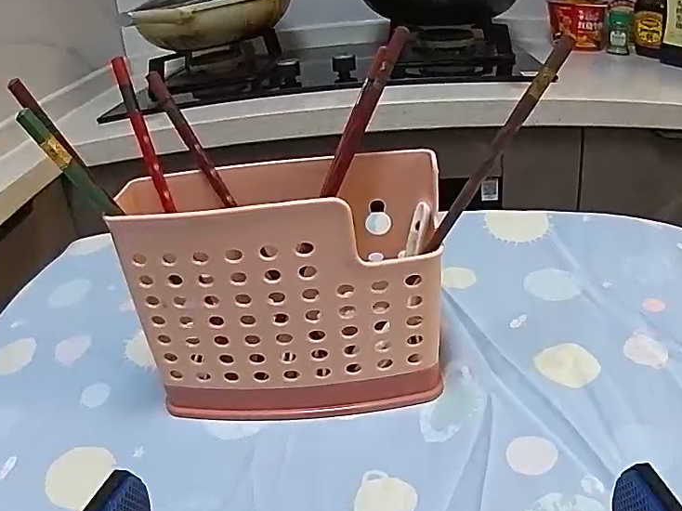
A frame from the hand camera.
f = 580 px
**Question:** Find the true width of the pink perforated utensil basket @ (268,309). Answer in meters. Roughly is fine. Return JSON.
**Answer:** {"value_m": 0.18}

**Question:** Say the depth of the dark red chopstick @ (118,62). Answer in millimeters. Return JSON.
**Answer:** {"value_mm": 299}

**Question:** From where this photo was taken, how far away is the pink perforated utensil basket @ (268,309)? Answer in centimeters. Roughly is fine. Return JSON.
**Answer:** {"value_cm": 31}

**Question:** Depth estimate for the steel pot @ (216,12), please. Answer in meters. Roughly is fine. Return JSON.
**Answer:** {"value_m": 0.84}

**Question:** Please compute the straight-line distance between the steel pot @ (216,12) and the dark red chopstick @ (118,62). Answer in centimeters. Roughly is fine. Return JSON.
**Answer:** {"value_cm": 66}

